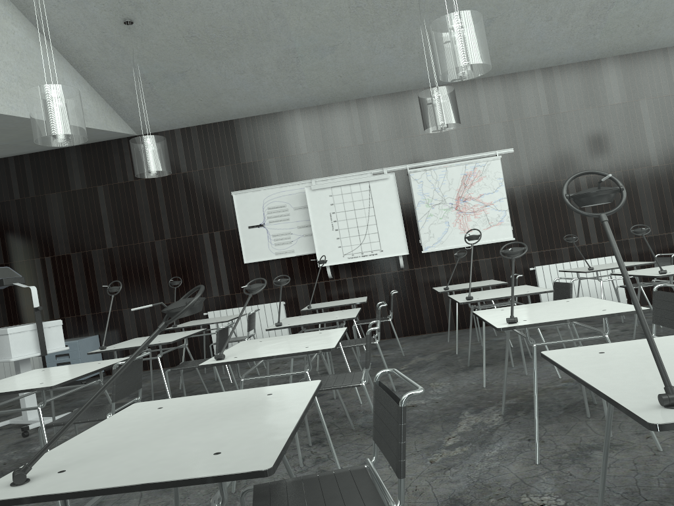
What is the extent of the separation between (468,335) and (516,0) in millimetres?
3872

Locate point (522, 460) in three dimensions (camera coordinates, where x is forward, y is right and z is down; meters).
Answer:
(2.82, 0.89, 1.00)

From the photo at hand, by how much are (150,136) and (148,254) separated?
2640 mm

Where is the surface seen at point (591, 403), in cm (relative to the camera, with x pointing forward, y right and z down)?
(358, 156, 92)

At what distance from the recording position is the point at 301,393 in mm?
1894

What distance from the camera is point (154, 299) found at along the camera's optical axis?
8.06 meters

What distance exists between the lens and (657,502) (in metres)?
2.21

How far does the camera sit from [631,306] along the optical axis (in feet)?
9.34

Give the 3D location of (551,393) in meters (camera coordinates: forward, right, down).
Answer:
(3.95, 1.45, 0.95)

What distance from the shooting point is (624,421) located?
3.17m

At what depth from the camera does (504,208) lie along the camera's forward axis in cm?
756

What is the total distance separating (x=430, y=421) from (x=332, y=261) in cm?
411

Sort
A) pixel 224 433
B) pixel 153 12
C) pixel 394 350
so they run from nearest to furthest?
pixel 224 433 → pixel 153 12 → pixel 394 350

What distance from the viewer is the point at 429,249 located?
7670mm

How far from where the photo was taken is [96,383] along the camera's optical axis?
3689 millimetres

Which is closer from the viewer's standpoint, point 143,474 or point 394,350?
point 143,474

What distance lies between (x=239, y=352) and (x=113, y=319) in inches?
217

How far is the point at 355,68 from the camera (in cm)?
728

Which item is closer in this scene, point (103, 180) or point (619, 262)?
point (619, 262)

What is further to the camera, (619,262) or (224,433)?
(224,433)

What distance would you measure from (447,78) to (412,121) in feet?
12.0

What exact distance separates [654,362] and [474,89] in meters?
6.70

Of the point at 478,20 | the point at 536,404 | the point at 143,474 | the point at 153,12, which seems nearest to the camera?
the point at 143,474
